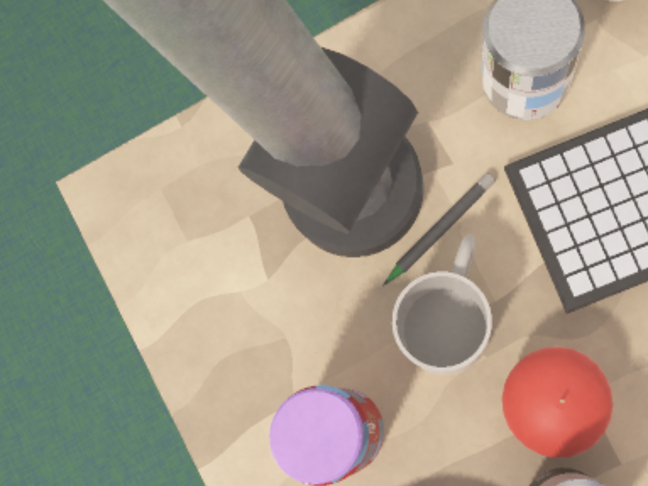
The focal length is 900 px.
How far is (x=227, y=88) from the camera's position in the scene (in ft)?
1.556

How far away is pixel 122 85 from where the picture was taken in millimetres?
1652

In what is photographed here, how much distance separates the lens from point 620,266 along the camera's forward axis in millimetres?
693

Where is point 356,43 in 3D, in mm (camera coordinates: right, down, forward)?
(28, -173, 781)

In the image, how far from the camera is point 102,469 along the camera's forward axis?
153.1 cm

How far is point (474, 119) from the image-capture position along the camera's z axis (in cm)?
75.1

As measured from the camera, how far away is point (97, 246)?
0.785 metres

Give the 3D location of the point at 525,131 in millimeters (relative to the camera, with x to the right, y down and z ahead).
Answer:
(169, -94, 742)

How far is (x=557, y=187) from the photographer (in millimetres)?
712

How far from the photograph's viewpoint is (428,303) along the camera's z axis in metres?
0.726

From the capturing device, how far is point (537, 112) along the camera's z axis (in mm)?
722

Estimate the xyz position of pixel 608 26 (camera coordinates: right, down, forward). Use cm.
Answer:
(24.1, -18.4, 74.6)
